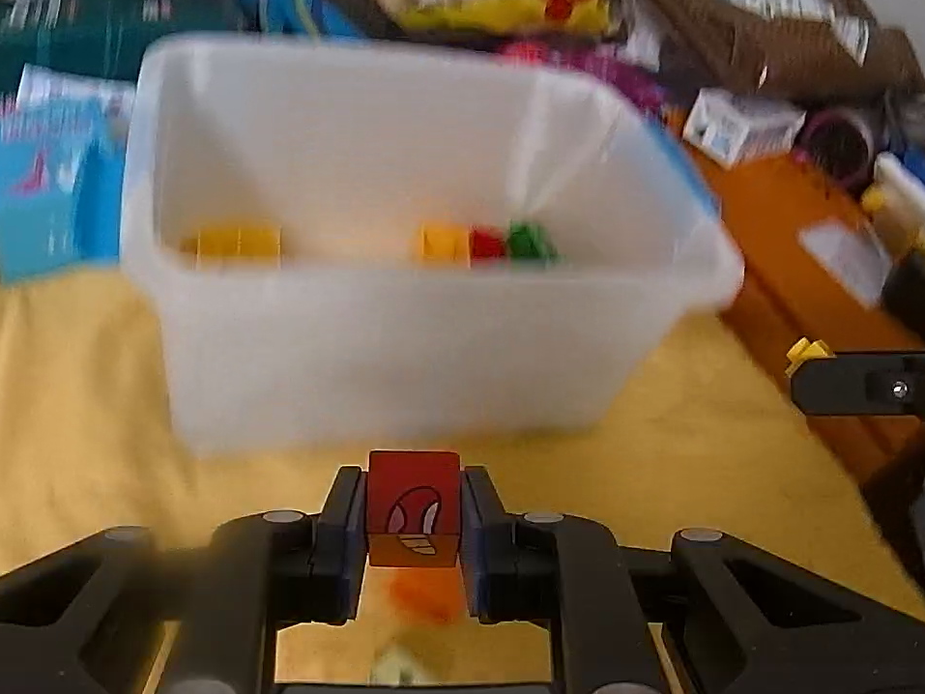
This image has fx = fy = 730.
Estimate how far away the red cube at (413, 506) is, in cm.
14.4
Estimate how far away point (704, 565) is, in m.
0.086
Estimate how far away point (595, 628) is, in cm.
7.4
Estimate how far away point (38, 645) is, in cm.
6.4
